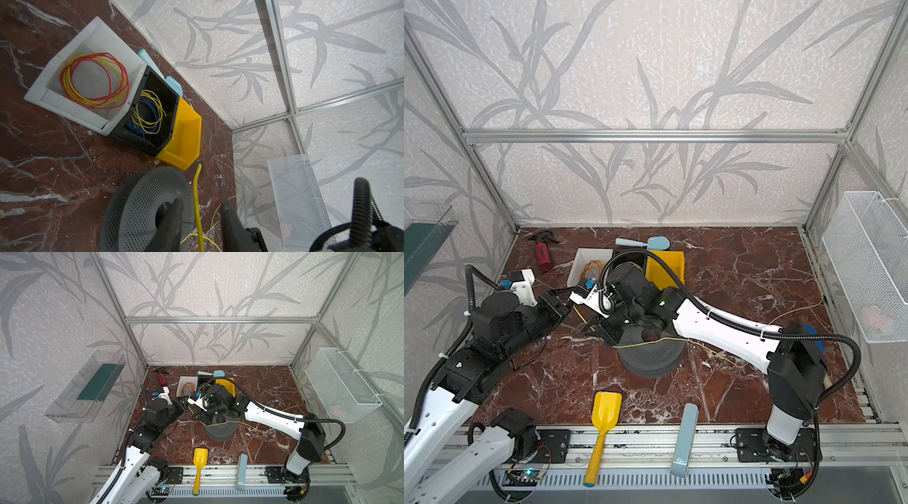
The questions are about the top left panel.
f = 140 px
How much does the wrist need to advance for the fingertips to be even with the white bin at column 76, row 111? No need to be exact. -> 7 inches
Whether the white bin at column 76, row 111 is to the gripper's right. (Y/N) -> N
